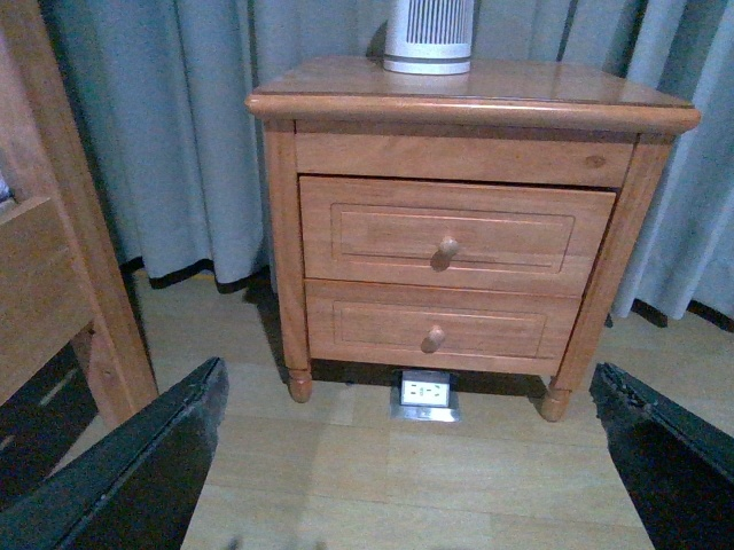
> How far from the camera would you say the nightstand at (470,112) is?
435 mm
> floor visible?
yep
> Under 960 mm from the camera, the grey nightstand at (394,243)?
can't see any grey nightstand
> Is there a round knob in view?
yep
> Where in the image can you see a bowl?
can't see any bowl
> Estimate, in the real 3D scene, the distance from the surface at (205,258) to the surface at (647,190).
840 mm
